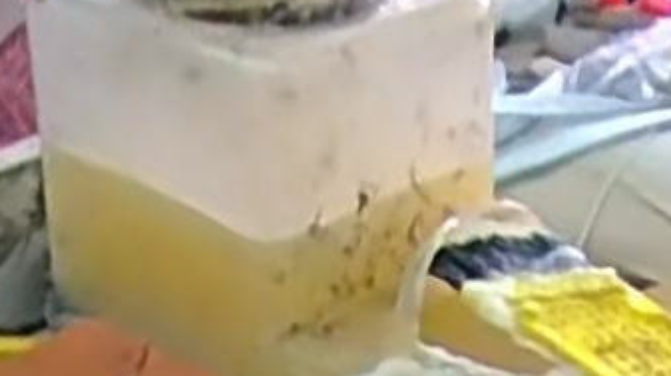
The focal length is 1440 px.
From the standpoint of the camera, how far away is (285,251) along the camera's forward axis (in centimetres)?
41.0

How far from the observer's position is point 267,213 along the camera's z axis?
1.339 ft

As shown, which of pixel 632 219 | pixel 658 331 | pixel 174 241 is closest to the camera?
pixel 658 331

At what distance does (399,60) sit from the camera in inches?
16.99

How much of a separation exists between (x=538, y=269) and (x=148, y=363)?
0.429ft

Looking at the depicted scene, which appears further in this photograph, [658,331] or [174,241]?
[174,241]

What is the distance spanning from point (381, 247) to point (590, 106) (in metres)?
0.22

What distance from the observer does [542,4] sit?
0.85 m

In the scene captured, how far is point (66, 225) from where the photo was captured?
484 mm

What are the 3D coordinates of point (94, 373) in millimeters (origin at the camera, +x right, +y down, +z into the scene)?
(-77, 59, 462)

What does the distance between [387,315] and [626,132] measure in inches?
8.78

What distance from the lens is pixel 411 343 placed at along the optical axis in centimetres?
39.9

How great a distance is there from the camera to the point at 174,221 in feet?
1.44

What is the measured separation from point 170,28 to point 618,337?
0.509 ft

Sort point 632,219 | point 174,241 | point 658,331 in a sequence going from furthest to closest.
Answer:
point 632,219, point 174,241, point 658,331

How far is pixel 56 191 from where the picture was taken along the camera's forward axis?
0.48m

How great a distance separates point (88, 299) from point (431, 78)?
139mm

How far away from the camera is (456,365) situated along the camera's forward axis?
38.2 centimetres

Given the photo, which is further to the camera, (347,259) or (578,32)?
(578,32)

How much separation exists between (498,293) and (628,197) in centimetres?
19.2

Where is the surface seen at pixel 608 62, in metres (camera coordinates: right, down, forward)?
(0.135, -0.062, 0.715)

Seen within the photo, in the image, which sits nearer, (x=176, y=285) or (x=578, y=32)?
(x=176, y=285)

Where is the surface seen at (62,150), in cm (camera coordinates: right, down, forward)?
(-8.9, -1.2, 47.7)
